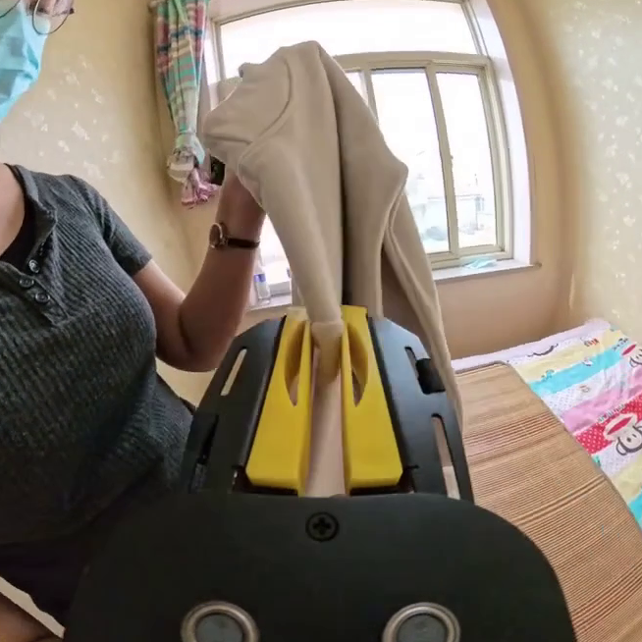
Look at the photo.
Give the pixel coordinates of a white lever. There isn't a white lever in this view.
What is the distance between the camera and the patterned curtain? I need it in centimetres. About 98.4 cm.
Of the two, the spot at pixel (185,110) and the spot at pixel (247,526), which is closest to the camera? Should be the spot at pixel (247,526).
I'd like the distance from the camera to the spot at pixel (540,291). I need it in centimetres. It's roughly 139.2 cm from the lens.
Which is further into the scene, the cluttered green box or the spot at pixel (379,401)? I can't tell, because I don't see any cluttered green box.
